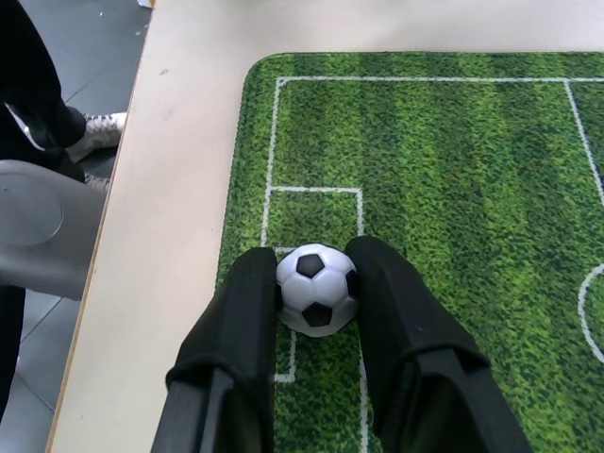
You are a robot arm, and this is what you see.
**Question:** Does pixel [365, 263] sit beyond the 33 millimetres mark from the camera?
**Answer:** Yep.

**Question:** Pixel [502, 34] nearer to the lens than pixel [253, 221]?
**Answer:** Nope.

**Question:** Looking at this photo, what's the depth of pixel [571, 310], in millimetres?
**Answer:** Roughly 100 millimetres.

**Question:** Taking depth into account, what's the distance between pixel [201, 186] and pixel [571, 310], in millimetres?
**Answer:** Roughly 115 millimetres.

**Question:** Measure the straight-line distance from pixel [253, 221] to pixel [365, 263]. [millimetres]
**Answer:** Roughly 46 millimetres.

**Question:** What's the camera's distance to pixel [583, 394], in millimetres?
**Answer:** Roughly 92 millimetres.

